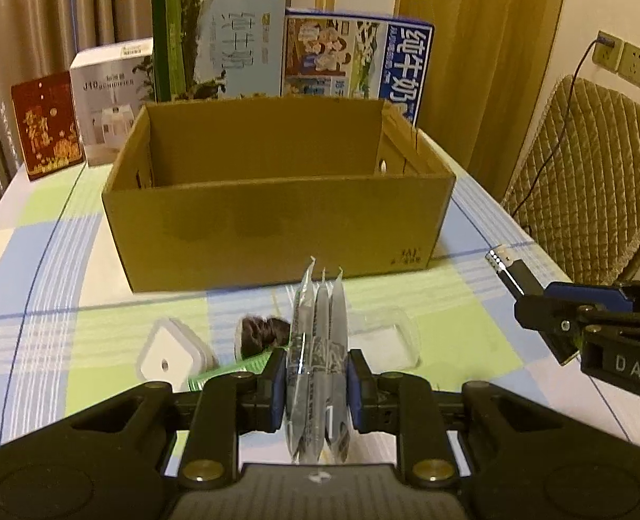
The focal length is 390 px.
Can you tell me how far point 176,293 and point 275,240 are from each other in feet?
0.405

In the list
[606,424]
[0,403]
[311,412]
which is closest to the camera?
[311,412]

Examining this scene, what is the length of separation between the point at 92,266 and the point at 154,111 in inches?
8.29

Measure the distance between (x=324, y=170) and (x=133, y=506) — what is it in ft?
1.819

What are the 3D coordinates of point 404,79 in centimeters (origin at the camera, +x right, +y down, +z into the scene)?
(15.9, -33.9, 67.2)

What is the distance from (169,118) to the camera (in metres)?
0.465

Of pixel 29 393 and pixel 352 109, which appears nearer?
pixel 29 393

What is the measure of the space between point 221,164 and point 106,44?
1085 millimetres

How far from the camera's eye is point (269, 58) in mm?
558

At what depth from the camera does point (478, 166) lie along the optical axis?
3.376 feet

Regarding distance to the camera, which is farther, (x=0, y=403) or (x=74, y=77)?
(x=74, y=77)

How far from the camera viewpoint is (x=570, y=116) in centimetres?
77.7

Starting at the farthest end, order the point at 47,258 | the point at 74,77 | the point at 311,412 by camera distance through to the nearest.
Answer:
the point at 74,77, the point at 47,258, the point at 311,412

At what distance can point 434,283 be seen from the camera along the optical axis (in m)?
0.439

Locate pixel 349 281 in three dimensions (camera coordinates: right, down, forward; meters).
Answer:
(0.032, 0.023, 0.433)

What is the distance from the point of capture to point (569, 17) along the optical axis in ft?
2.380

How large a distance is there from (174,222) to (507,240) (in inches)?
17.03

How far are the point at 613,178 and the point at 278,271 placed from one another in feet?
2.591

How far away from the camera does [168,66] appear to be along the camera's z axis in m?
0.509

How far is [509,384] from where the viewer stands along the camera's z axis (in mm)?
338

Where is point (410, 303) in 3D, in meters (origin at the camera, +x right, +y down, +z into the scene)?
(0.097, 0.046, 0.414)

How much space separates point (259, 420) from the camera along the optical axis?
0.099 m

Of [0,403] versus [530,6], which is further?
[530,6]
